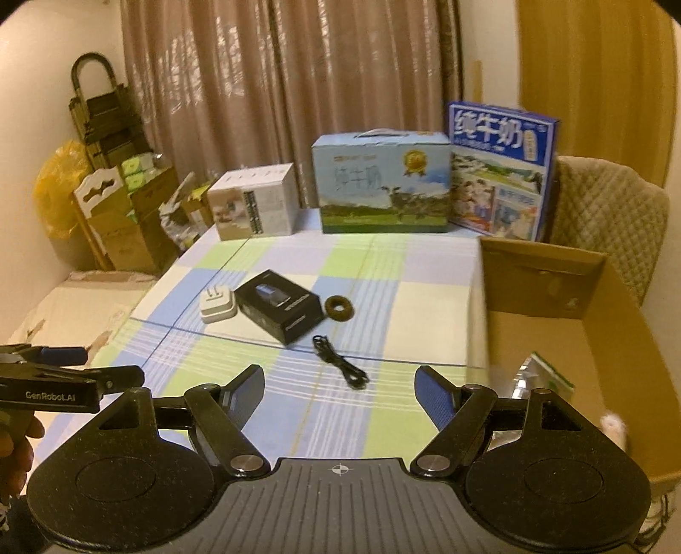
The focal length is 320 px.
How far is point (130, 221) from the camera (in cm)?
105.6
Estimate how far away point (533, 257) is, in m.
0.38
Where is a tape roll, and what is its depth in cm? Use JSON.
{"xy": [339, 308], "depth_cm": 50.6}
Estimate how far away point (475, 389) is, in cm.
8.9
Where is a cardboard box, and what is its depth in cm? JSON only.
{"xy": [381, 180], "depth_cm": 60.1}
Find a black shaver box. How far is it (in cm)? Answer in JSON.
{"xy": [284, 308], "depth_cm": 45.2}
